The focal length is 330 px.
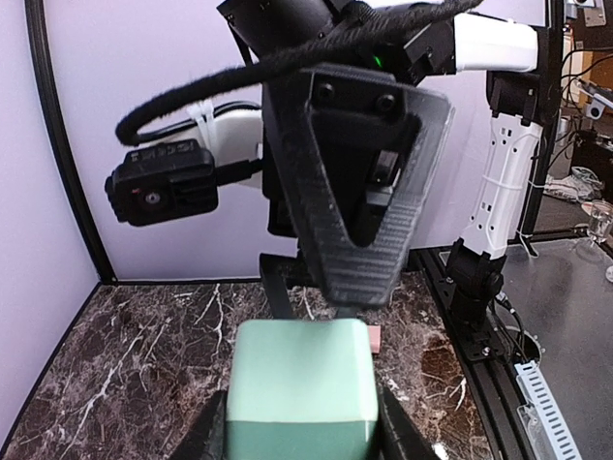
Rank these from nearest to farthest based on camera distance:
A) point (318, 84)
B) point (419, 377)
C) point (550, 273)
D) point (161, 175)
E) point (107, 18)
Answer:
point (318, 84), point (161, 175), point (419, 377), point (107, 18), point (550, 273)

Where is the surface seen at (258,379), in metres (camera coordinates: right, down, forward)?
(-0.013, 0.040, 0.082)

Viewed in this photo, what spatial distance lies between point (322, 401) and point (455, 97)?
619 mm

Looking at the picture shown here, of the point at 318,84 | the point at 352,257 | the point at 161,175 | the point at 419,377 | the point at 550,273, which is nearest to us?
the point at 352,257

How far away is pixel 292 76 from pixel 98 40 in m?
0.628

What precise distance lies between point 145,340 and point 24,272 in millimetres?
270

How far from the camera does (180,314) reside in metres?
0.577

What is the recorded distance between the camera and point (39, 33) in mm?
430

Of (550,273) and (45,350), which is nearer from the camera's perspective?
(45,350)

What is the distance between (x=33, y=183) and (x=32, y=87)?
200 mm

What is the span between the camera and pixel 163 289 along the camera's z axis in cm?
64.4

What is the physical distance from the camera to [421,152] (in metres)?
0.095

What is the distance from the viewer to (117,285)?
26.08 inches

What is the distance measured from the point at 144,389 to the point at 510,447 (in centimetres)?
52.5

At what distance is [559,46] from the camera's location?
0.897 feet

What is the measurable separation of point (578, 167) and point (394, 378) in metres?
3.611

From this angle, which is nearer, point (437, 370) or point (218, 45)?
point (437, 370)

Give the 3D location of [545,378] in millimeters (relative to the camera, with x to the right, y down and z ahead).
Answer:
(364, 223, 379)

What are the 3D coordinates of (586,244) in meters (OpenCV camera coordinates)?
(0.722, 0.037, 0.647)

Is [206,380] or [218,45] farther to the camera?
[218,45]

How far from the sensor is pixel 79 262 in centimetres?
63.0

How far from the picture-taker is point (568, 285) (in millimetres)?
541

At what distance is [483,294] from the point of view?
433 millimetres
